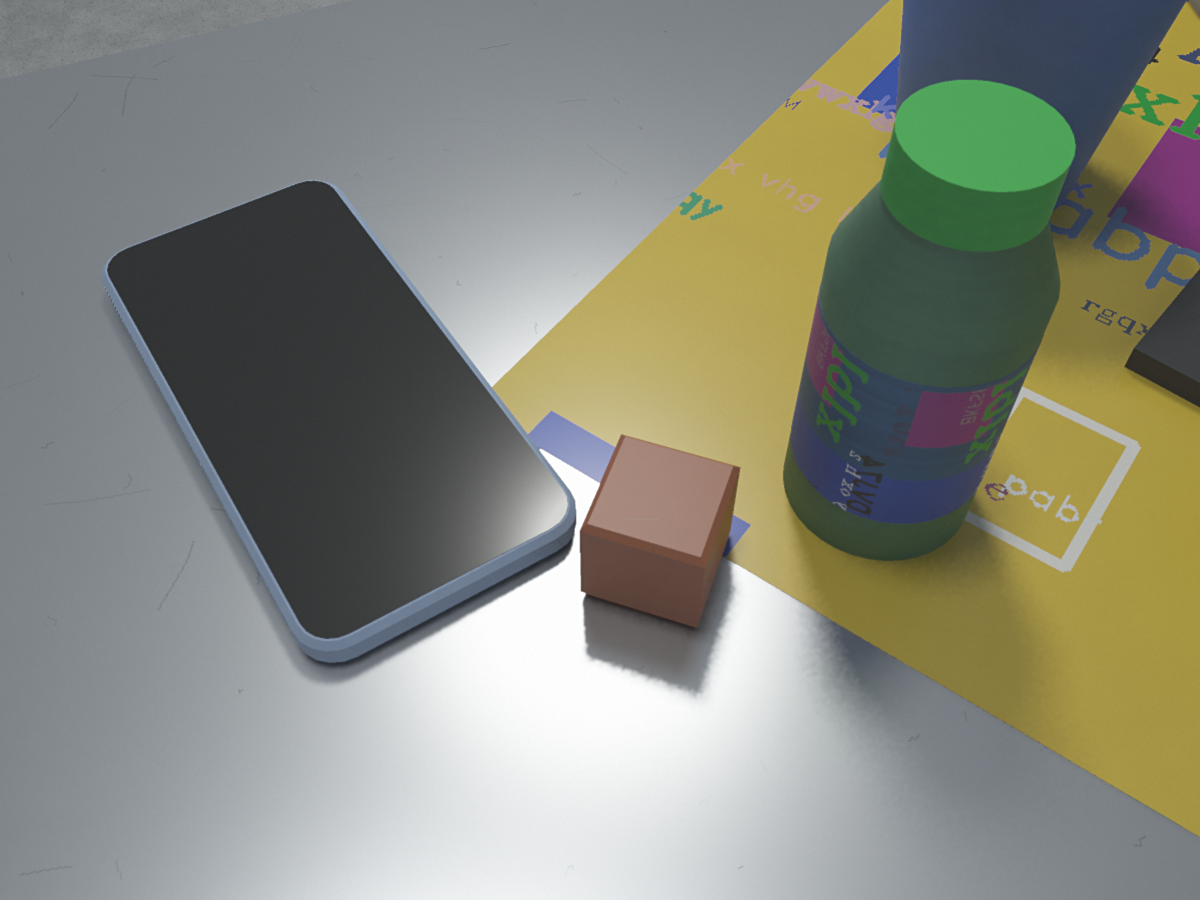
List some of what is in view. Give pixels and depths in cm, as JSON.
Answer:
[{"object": "phone", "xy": [336, 418], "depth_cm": 28.4}]

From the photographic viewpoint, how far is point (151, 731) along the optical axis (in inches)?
9.62

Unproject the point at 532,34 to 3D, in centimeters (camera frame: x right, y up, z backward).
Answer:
(-2.2, 13.6, -39.3)

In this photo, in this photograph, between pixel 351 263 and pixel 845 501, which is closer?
pixel 845 501

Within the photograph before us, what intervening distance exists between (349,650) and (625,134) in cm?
18.6

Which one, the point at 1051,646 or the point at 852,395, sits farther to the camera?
the point at 1051,646

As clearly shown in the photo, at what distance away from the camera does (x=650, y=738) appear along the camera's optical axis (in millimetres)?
243

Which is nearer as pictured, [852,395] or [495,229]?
[852,395]

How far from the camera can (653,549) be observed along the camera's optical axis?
24.0cm

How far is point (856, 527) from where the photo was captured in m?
0.26

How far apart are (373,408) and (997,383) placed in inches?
5.59

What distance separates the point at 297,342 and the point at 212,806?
116 millimetres

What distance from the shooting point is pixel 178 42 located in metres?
0.39

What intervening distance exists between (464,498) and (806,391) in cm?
7.9

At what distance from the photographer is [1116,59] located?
28.8cm

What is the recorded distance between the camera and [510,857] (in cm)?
22.9

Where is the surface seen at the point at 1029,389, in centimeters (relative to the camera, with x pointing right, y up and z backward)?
(10.7, 1.5, -30.0)

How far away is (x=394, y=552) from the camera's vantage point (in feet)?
0.86
